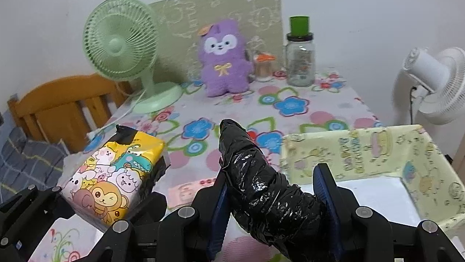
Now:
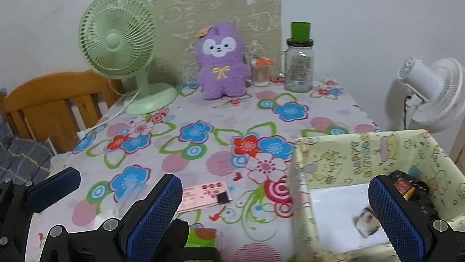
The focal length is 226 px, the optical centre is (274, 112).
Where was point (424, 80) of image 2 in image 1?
[429, 70]
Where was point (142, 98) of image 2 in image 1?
[148, 97]
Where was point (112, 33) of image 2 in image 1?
[114, 38]
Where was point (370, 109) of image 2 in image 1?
[372, 102]
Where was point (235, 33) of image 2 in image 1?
[236, 30]
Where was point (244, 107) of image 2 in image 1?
[246, 103]
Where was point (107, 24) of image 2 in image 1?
[109, 30]
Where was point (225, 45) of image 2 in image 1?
[226, 43]
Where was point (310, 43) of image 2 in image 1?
[310, 37]
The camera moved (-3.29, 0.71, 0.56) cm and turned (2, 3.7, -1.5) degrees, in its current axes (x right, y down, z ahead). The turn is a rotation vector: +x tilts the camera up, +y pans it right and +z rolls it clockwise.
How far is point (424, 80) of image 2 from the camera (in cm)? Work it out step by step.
Same point in image 1: (429, 70)
Lens distortion: too large to triangulate
Depth: about 61.6 cm
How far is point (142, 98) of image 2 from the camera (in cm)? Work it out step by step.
Same point in image 1: (148, 97)
Lens distortion: too large to triangulate
Depth: about 55.1 cm
